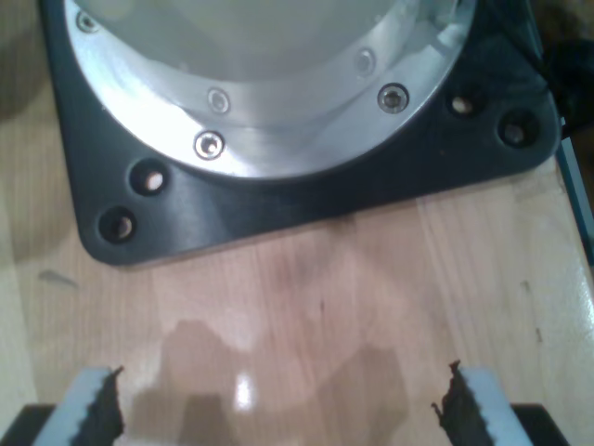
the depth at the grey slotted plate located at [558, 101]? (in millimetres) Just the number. No grey slotted plate visible
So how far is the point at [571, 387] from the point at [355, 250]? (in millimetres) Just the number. 73
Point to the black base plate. [279, 218]
